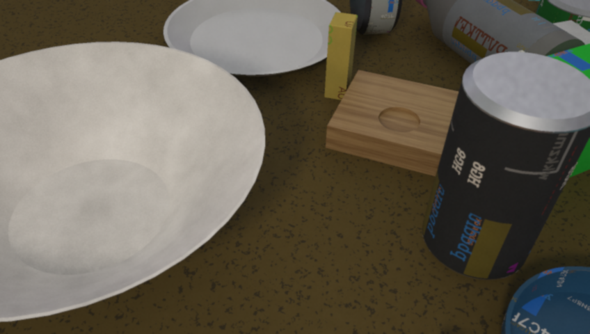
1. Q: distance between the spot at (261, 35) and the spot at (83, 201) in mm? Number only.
259
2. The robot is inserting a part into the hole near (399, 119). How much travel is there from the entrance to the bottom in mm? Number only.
4
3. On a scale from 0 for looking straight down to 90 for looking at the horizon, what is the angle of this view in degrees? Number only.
47
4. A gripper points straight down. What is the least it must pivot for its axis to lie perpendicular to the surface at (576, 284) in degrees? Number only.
78
